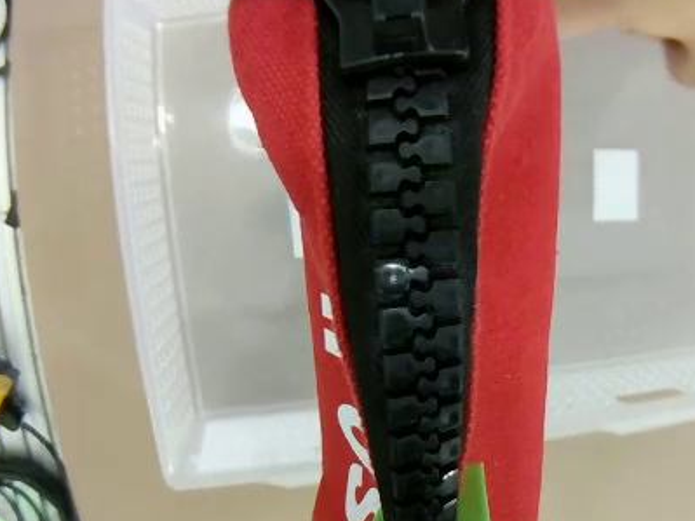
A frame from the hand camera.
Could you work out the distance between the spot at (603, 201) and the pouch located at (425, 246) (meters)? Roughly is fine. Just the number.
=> 0.37
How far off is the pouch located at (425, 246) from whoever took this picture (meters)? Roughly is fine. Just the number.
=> 0.09
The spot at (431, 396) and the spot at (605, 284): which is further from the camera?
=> spot at (605, 284)
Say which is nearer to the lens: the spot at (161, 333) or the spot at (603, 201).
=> spot at (161, 333)
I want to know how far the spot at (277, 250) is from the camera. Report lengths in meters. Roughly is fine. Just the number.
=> 0.40
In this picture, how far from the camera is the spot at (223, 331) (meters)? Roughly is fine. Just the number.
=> 0.41
